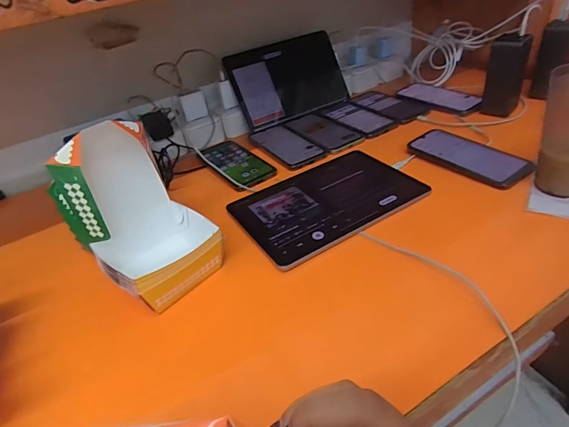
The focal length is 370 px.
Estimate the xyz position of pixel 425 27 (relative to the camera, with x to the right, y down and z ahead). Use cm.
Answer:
(35.9, -47.3, 95.3)

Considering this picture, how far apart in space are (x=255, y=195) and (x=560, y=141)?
0.396 m

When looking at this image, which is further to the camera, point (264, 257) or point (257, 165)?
point (257, 165)

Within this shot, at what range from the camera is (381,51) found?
2.948ft

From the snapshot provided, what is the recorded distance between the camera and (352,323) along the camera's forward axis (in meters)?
0.409

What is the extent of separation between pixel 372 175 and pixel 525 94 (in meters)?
0.382

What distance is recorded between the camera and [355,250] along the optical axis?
17.53 inches

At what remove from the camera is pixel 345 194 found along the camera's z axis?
535 millimetres

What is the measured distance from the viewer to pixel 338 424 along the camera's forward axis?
167 mm

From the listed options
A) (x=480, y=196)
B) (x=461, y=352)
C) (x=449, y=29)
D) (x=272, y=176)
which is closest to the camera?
(x=461, y=352)

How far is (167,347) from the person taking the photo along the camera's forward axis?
0.393 meters

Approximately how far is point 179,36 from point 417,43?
623 millimetres

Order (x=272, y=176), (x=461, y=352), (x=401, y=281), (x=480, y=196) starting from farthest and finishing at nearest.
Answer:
(x=272, y=176), (x=480, y=196), (x=401, y=281), (x=461, y=352)

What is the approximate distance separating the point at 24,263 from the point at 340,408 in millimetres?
499

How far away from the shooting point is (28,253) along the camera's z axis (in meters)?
0.522

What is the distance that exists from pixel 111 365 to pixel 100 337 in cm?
4.3

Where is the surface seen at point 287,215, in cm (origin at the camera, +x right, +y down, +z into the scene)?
(0.4, 0.2, 51.3)

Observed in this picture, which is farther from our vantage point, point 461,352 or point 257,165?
point 257,165

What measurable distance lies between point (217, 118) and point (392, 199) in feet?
1.371

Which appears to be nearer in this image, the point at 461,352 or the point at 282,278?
the point at 461,352

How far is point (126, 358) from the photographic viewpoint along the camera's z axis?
38.4 cm

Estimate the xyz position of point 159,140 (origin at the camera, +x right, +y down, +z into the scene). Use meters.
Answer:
(-0.230, -0.135, 0.689)

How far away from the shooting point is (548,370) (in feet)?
3.560
